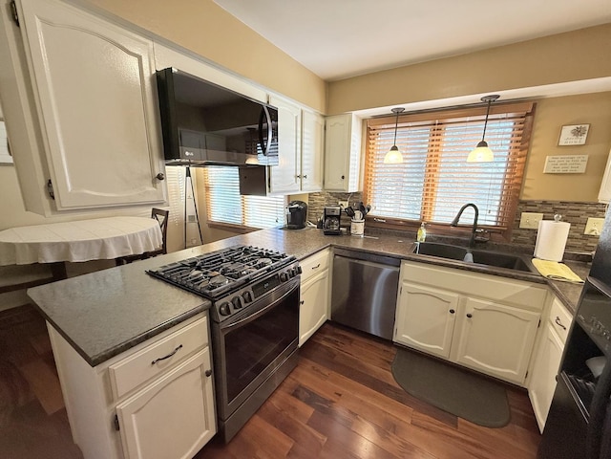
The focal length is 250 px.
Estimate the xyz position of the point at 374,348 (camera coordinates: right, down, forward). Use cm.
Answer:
(60, 103, 215)

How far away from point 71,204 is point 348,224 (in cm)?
225

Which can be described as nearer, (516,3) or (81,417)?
(81,417)

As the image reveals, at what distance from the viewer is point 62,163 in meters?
0.96

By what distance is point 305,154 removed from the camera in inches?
91.6

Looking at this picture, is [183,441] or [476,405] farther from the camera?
[476,405]

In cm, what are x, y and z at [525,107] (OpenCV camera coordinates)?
(167, -92, 189)

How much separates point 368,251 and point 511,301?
0.97 meters

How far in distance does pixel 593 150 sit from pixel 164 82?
2.75m

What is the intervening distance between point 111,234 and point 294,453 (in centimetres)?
233

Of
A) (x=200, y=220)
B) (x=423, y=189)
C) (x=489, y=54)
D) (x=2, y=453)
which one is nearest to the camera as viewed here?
(x=2, y=453)

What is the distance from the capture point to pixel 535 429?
1.49 m

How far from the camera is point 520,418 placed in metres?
1.55

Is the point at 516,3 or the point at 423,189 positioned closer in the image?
the point at 516,3

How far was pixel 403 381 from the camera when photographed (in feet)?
5.94

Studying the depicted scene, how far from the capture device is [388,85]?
6.98 feet

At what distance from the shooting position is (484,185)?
2.12 m

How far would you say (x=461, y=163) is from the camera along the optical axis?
219cm

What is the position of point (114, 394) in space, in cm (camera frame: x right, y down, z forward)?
(-66, 57, 86)

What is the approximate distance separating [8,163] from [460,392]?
14.7 ft

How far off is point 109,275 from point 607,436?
2130mm

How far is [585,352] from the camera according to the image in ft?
3.27

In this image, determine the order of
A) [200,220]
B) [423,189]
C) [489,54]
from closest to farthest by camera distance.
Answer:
[489,54], [423,189], [200,220]
